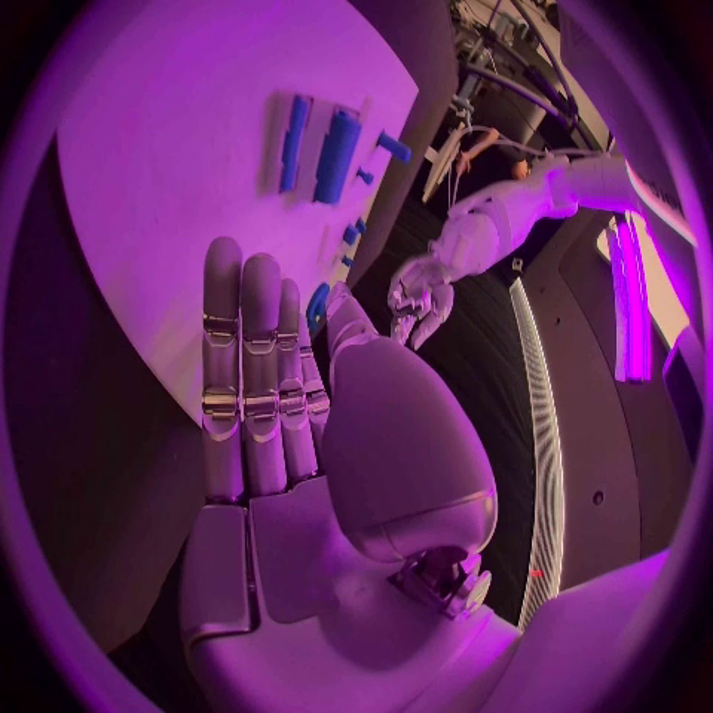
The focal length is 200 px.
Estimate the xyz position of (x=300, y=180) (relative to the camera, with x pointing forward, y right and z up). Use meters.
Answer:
(0.126, -0.037, 0.106)

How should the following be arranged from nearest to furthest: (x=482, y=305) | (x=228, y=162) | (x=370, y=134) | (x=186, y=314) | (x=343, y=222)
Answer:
(x=228, y=162), (x=186, y=314), (x=370, y=134), (x=343, y=222), (x=482, y=305)

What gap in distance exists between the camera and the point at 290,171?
10.9 cm

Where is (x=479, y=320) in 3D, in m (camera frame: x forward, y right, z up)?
(1.707, 1.250, 0.279)

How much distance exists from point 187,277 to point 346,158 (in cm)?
13.0

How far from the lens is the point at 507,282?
2.481 meters

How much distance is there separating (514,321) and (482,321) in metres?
0.977

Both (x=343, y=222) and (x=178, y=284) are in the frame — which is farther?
(x=343, y=222)

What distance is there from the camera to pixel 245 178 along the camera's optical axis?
0.095 metres

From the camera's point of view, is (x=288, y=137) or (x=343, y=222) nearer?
(x=288, y=137)

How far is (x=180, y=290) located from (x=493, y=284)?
3.105 m

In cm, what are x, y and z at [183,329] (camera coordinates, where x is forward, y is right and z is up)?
(10.8, -11.3, 1.5)

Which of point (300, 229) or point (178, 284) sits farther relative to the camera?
point (300, 229)

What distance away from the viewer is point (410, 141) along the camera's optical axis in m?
0.321

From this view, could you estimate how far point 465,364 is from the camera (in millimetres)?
1366

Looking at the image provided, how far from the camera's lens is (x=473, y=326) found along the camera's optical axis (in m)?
1.615

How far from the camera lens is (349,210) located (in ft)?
0.843

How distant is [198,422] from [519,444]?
1.962 metres

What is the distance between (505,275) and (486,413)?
2237 millimetres

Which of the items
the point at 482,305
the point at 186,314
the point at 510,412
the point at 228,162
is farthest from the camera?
the point at 482,305

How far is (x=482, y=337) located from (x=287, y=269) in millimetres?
1891

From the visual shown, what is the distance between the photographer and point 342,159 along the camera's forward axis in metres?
0.124

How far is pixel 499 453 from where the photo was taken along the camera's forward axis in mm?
1140
